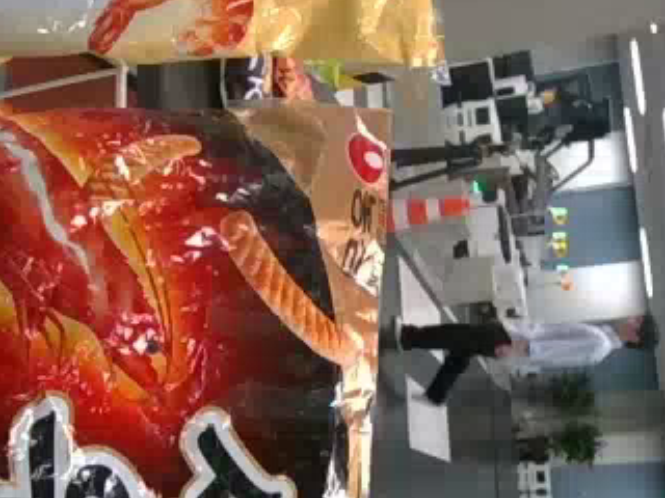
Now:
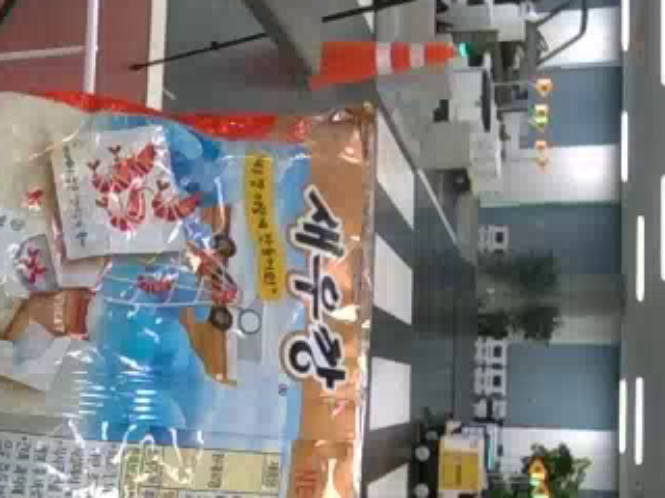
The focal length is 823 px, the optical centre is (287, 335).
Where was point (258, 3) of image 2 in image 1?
hidden
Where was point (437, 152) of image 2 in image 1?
[461, 288]
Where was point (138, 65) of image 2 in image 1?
hidden
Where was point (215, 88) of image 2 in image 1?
hidden
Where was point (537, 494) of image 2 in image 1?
out of view
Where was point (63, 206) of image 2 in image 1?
out of view
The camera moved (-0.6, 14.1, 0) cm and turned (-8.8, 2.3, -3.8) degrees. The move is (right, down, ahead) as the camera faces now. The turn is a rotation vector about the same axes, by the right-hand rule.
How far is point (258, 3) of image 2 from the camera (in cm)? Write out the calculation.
Same point in image 1: hidden, so can't triangulate
Depth by eye ~ 124.0 cm
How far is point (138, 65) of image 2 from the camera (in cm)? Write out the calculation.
Same point in image 1: hidden, so can't triangulate
Depth by eye ~ 248.4 cm
